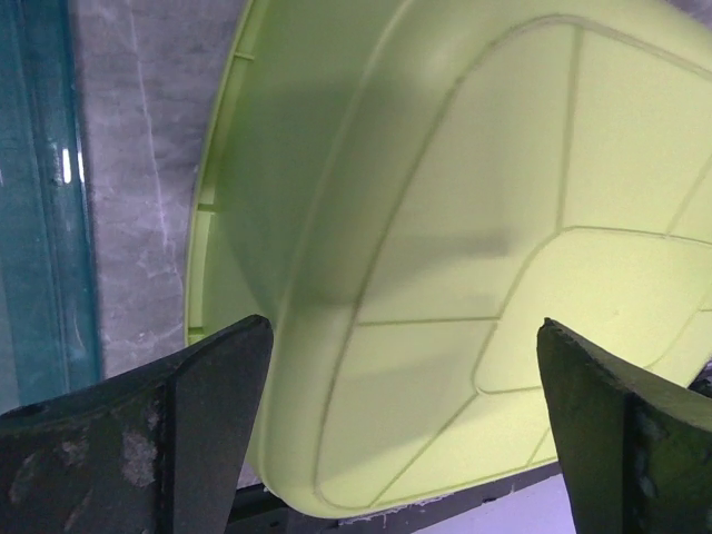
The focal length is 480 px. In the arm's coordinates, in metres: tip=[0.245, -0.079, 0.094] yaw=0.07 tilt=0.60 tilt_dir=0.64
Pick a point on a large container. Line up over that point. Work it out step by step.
Large container: at (496, 164)
Spot straight below the gripper: (389, 312)
Gap right in the picture ≈ 0.035 m
Gap up in the picture ≈ 0.044 m
Picture right, in the arm's axes = (cos(yaw), sin(yaw)) = (cos(0.07), sin(0.07)) = (0.998, 0.070)
Picture up, in the arm's axes = (-sin(yaw), cos(yaw)) = (-0.070, 0.998)
Move = gap right × picture right + gap up × picture up = 0.035 × (0.998, 0.070) + 0.044 × (-0.070, 0.998) = (0.032, 0.046) m
Goal = tip + move = (0.245, -0.079) + (0.032, 0.046) = (0.277, -0.033) m
Length of the move = √(0.032² + 0.046²) = 0.056 m
Lined up before the move (within 0.02 m)? 0.056 ≥ 0.02, so no
